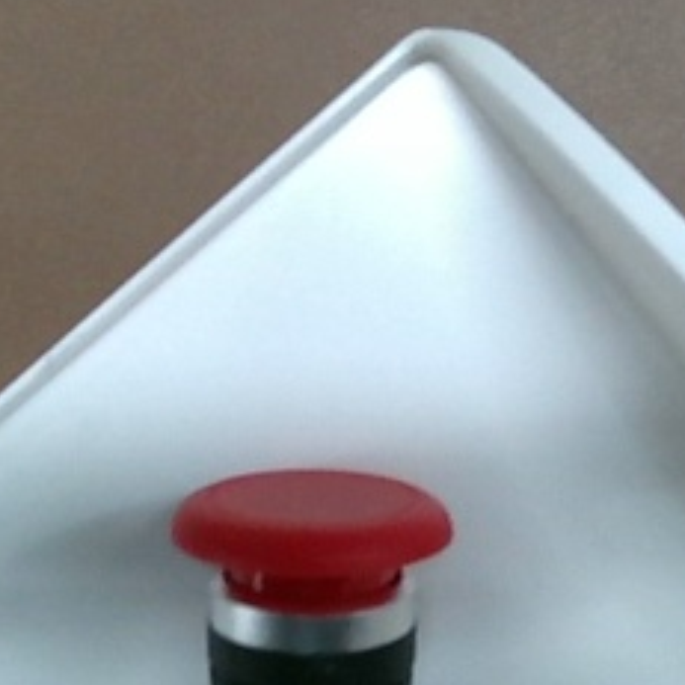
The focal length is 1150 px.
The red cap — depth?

Approximately 0.157 metres.

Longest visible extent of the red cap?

Approximately 0.039 metres.

